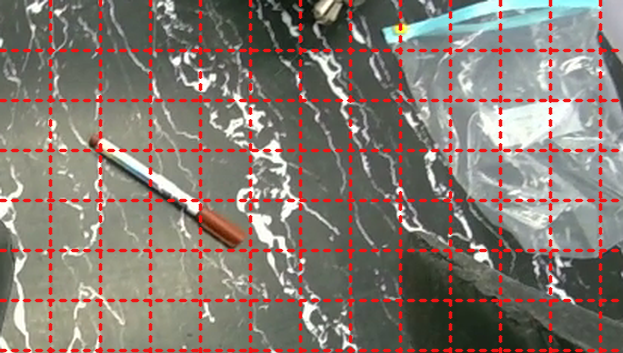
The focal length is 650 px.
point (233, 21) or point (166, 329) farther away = point (233, 21)
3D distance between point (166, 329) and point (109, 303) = 4.4 cm
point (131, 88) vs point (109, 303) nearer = point (109, 303)
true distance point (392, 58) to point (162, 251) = 31.6 cm
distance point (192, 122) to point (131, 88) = 5.7 cm
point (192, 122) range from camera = 53.0 cm
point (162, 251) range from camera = 47.6 cm
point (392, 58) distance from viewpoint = 66.0 cm
